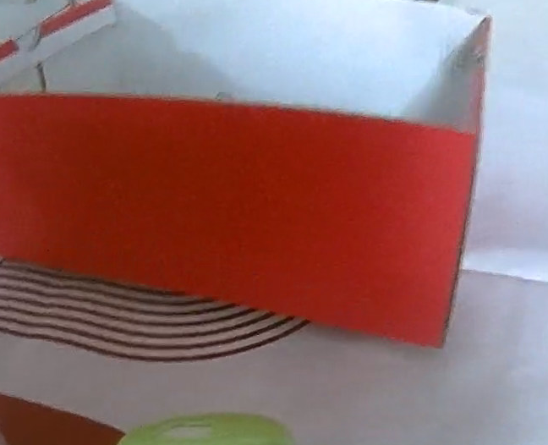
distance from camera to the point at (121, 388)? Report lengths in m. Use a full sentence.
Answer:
The point at (121, 388) appears at a camera distance of 0.283m.
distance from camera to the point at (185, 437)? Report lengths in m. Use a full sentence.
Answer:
The point at (185, 437) appears at a camera distance of 0.117m.
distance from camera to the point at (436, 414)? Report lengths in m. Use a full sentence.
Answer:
The point at (436, 414) appears at a camera distance of 0.264m.
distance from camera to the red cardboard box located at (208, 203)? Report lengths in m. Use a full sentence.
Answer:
The red cardboard box located at (208, 203) appears at a camera distance of 0.270m.
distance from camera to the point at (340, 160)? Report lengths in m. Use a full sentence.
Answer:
The point at (340, 160) appears at a camera distance of 0.239m.
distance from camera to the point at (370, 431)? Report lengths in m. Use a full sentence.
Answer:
The point at (370, 431) appears at a camera distance of 0.259m.
